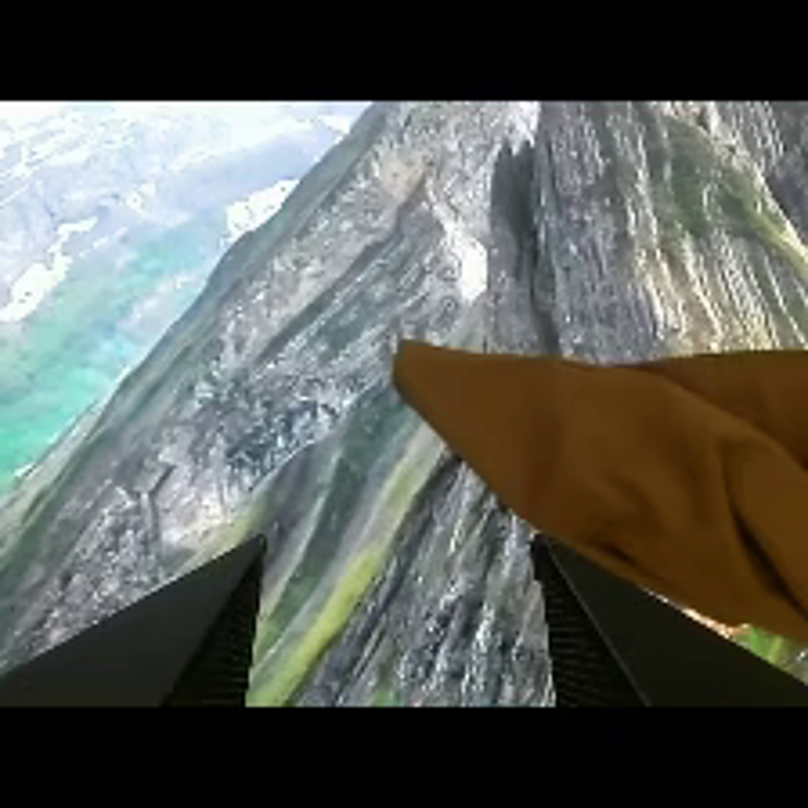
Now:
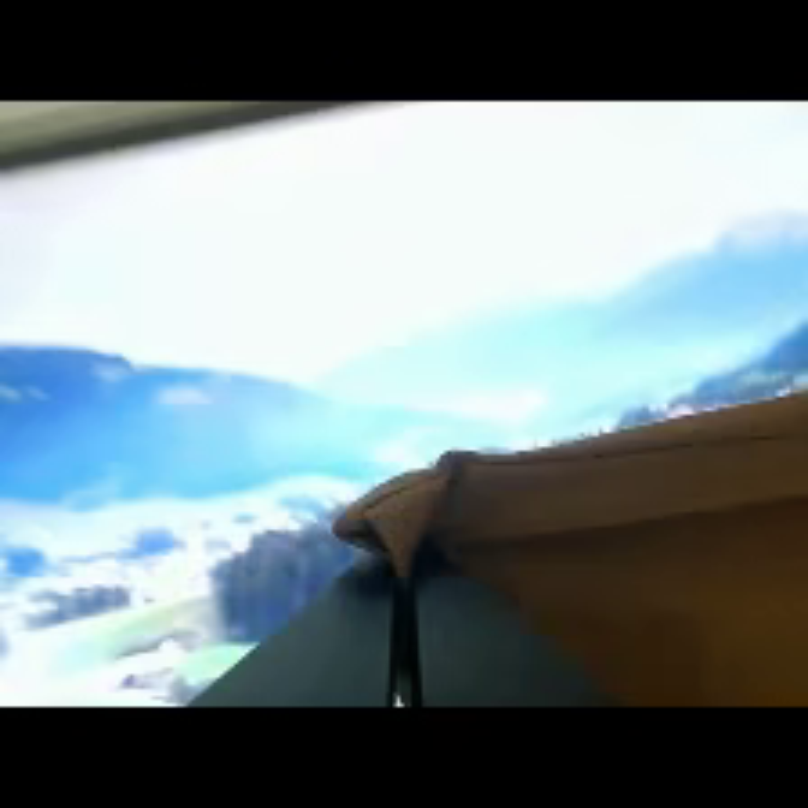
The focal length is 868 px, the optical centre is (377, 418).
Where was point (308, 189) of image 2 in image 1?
out of view
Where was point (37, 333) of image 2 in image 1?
out of view
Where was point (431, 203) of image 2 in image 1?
out of view
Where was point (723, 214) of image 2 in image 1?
out of view
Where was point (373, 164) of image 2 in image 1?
out of view
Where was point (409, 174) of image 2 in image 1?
out of view
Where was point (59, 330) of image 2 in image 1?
out of view
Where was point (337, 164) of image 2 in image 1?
out of view
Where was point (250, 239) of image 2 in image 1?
out of view
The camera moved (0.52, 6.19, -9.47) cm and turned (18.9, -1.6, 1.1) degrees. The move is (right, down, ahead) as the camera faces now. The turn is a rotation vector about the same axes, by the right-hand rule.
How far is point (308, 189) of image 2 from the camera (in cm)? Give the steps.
Same point in image 1: out of view, so can't triangulate
Depth ≈ 80.1 cm
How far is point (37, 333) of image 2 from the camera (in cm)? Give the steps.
Same point in image 1: out of view, so can't triangulate
Depth ≈ 74.4 cm
